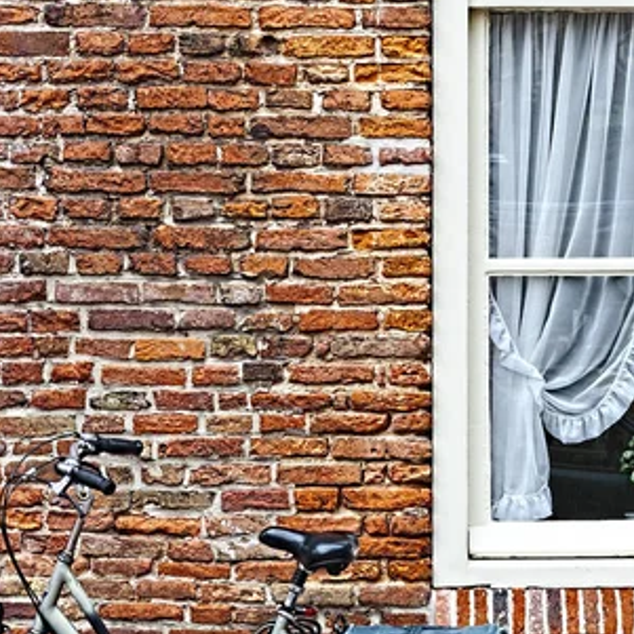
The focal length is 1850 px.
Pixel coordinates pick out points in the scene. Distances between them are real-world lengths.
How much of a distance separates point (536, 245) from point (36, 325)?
5.15 feet

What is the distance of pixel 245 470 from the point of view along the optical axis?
18.5 ft

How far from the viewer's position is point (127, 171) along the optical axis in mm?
5670

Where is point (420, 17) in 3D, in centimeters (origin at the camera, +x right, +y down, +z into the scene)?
(32, -92, 564)

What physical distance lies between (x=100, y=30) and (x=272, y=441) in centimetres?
136

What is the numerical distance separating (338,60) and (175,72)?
499 millimetres

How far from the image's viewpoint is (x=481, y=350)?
18.9 ft

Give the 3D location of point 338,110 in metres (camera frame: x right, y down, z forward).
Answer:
(0.06, -0.63, 5.67)

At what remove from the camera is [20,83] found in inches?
223

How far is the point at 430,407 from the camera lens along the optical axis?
223 inches

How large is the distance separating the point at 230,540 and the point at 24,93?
150cm

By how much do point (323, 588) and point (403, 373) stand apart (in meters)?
0.70

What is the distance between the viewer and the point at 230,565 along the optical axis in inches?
222

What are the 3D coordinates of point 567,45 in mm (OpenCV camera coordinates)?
(788, -854, 5780)

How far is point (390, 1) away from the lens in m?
5.65

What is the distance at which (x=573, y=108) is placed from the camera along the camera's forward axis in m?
5.80

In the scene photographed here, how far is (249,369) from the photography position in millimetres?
5659

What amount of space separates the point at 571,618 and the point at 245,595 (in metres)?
0.99
